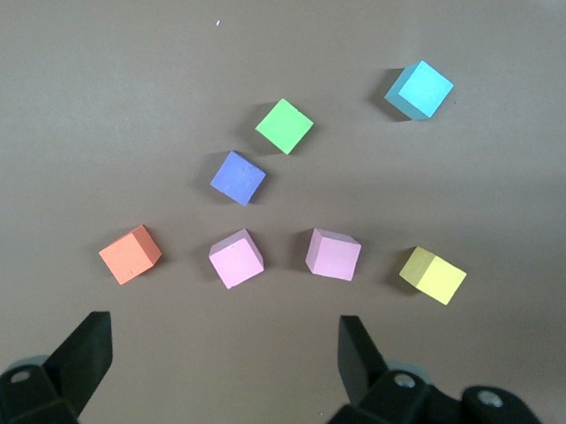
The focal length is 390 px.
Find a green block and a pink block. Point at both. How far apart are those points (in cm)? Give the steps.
Green block: pixel (284, 125), depth ≈ 56.3 cm
Pink block: pixel (237, 258), depth ≈ 58.5 cm
Offset in the image plane ≈ 21.0 cm
Depth offset = 58.5 − 56.3 = 2.2 cm
Straight-line distance = √(offset in the image plane² + depth offset²) = √(21.0² + 2.2²) = 21.1 cm
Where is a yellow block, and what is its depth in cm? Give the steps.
Location: (427, 271)
Edge pixels: (422, 292), (441, 259)
Size in the image = √((441 − 422)² + (292 − 259)²) = 38 px
Physical size ≈ 5.8 cm
Distance = focal length × physical size / size in the image = 390 × 5.8 / 38 = 59.5 cm
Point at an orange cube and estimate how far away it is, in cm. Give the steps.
Location: (132, 254)
Edge pixels: (110, 269), (153, 241)
Size in the image = √((153 − 110)² + (269 − 241)²) = 51 px
Physical size ≈ 7.6 cm
Distance = focal length × physical size / size in the image = 390 × 7.6 / 51 = 58.1 cm
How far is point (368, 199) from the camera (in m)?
0.641
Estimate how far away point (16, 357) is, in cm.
65.5
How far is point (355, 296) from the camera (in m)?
0.660
